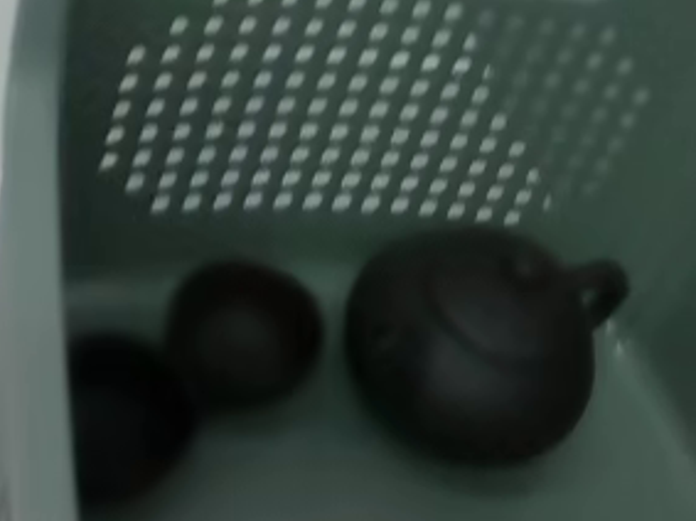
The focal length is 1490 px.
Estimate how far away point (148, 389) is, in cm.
42.5
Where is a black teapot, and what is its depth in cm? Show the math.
Location: (475, 340)
Endpoints: (348, 346), (591, 346)
Span in the image = 591 - 348 = 243 px
Real span ≈ 7.6 cm
Depth = focal length · real span / span in the image = 1490 · 7.6 / 243 = 46.6 cm
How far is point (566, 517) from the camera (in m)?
0.465
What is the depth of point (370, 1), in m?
0.431
